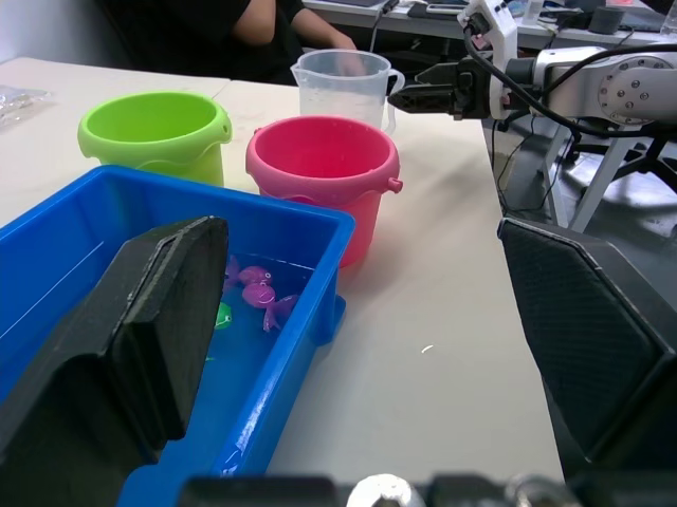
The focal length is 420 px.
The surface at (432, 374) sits 25.5 cm from the camera.
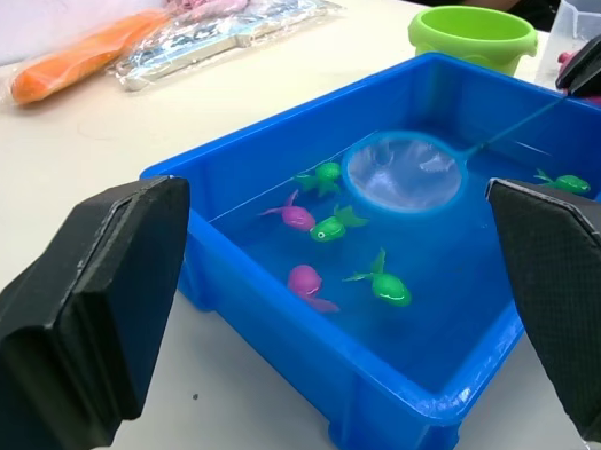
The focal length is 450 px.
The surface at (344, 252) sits 26.7 cm from the camera.
